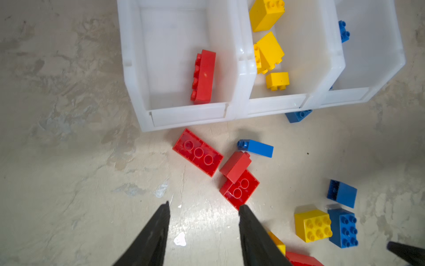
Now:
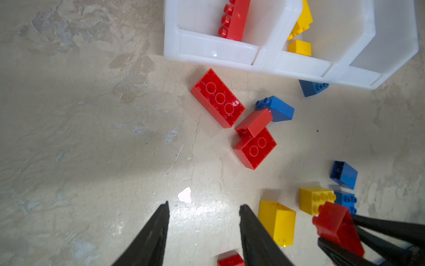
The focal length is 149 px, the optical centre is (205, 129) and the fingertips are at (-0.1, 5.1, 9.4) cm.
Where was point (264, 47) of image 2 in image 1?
[230, 103]
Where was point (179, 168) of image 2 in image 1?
[172, 217]
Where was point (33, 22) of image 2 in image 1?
[40, 122]
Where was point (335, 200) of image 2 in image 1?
[331, 224]
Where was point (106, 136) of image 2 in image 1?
[107, 201]
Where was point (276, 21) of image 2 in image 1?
[235, 83]
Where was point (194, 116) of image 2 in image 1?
[180, 167]
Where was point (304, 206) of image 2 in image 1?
[299, 232]
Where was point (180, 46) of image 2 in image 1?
[153, 122]
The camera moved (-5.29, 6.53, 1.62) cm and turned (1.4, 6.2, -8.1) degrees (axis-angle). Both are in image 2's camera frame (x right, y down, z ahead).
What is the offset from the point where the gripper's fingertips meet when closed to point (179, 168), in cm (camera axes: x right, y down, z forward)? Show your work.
In image 1: (172, 217)
Lens distortion: small, but non-square pixels can throw off triangulation
Depth by eye: about 18.2 cm
Right of the camera: about -3.2 cm
Down from the camera: about 4.5 cm
From the fingertips = (right, down, depth) - fingertips = (-3.2, 4.5, 18.2) - (-0.1, 5.1, 9.4) = (-3.1, -0.6, 8.8) cm
Would the fingertips close on that exact spot? no
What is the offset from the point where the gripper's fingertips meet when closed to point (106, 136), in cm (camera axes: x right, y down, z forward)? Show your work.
In image 1: (107, 201)
Lens distortion: small, but non-square pixels can throw off triangulation
Depth by eye: about 16.1 cm
Right of the camera = (x - centre x) * depth / focal length = (106 - 205) * 16.1 / 149 = -10.7 cm
Down from the camera = (y - centre y) * depth / focal length = (136 - 129) * 16.1 / 149 = 0.8 cm
From the fingertips = (right, down, depth) - fingertips = (-10.7, 0.8, 16.1) - (-0.1, 5.1, 9.4) = (-10.6, -4.3, 6.7) cm
Would the fingertips close on that exact spot? no
